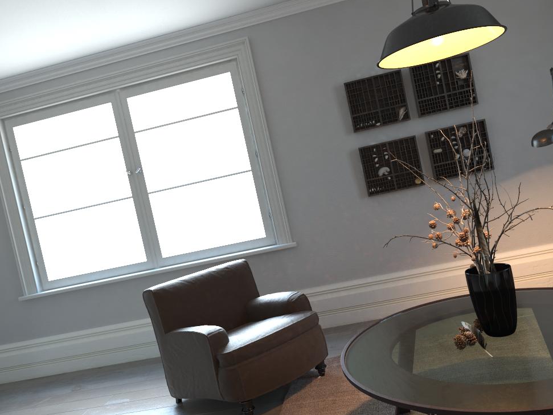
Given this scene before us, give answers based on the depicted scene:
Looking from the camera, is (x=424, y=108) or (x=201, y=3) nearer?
(x=201, y=3)

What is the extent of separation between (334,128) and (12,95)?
295 cm

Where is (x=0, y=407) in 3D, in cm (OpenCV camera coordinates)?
(-224, 162, 413)

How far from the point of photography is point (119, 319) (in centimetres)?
465

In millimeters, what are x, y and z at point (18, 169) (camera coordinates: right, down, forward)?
(-2405, -353, 4736)

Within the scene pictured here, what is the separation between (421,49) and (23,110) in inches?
150

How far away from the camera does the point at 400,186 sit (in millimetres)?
4180

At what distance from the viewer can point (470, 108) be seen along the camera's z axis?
4061 millimetres

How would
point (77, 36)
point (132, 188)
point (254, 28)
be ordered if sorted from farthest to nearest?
point (132, 188) → point (254, 28) → point (77, 36)

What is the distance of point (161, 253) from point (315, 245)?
1.40 m

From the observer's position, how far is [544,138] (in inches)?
108

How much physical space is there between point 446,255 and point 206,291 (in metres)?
2.02

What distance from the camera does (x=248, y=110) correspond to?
14.4 ft

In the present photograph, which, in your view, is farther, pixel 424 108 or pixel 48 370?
pixel 48 370

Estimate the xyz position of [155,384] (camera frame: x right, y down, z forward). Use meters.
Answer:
(-0.92, 1.34, 3.85)

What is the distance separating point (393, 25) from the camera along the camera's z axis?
4102 mm

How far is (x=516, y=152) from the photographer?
4032mm

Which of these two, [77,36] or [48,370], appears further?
[48,370]

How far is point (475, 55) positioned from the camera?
4.02m

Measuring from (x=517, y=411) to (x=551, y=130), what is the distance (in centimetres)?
184

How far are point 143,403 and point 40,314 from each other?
6.01ft

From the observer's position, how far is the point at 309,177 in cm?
429

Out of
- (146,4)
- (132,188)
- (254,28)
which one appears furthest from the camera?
(132,188)
